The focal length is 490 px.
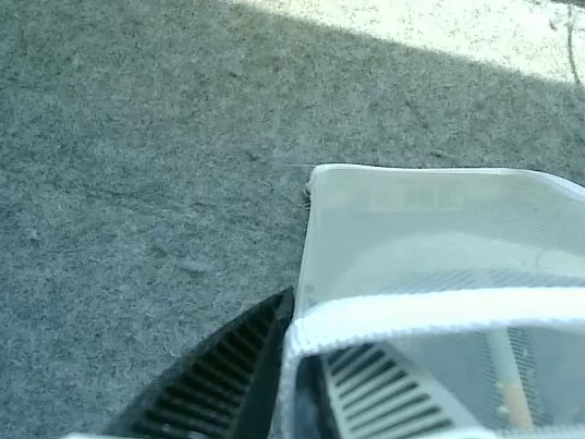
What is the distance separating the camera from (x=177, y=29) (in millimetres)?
298

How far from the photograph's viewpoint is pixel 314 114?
291mm

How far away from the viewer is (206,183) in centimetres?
28.0

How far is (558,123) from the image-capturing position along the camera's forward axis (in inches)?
11.68

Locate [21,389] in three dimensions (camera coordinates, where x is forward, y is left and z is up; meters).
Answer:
(0.256, 0.139, -0.087)

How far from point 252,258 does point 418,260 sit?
3.55 inches

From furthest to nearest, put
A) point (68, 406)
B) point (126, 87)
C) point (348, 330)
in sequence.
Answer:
point (126, 87)
point (68, 406)
point (348, 330)

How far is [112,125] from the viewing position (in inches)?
11.19

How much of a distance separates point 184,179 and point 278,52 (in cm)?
9.5

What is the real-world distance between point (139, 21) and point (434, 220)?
8.14 inches

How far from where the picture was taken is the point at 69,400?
25.6 cm

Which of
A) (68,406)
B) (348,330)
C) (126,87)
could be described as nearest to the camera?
(348,330)

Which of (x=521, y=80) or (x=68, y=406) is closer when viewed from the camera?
(x=68, y=406)

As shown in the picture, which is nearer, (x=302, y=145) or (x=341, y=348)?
(x=341, y=348)

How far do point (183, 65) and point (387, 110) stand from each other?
123 millimetres

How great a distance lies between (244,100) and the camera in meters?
0.291

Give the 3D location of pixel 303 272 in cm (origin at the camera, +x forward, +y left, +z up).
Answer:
(26.1, -0.6, -2.8)

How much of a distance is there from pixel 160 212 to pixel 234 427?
205 mm

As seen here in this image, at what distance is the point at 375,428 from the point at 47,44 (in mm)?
295

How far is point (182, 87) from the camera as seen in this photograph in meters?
0.291

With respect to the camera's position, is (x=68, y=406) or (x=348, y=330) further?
(x=68, y=406)

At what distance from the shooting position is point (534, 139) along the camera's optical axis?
29.4 cm

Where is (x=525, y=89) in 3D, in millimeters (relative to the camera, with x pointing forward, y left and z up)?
(300, -142, 79)
